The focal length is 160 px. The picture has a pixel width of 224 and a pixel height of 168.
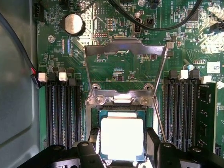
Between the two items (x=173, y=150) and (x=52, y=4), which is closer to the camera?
(x=173, y=150)

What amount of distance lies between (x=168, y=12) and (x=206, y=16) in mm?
39

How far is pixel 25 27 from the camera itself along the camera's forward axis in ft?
0.48

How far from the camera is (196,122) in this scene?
159 millimetres

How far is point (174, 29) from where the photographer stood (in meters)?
0.16

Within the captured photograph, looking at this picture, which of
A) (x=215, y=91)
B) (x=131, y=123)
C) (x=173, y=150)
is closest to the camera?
(x=173, y=150)

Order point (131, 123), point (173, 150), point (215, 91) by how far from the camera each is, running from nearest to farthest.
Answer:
1. point (173, 150)
2. point (215, 91)
3. point (131, 123)

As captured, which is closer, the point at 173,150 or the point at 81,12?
the point at 173,150

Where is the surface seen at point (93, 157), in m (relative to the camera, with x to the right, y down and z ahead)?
(-0.010, 0.039, 0.083)

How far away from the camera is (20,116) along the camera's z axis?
13.8 cm

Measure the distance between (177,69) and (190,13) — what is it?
0.05 metres

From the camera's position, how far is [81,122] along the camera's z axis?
0.545 ft

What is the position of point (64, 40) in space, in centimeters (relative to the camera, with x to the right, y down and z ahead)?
(-4.9, -4.6, 16.3)

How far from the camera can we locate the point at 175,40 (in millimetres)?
160

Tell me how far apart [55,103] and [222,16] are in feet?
0.63

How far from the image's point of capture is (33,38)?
15.8 centimetres

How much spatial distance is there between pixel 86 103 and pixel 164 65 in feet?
0.29

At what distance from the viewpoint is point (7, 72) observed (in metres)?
0.12

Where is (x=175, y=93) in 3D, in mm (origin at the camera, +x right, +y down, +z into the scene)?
(65, 10, 160)

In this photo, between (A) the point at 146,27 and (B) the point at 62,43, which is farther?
(B) the point at 62,43

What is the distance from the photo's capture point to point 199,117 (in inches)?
6.00

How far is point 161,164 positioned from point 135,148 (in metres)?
0.08

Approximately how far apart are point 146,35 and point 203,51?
60 mm
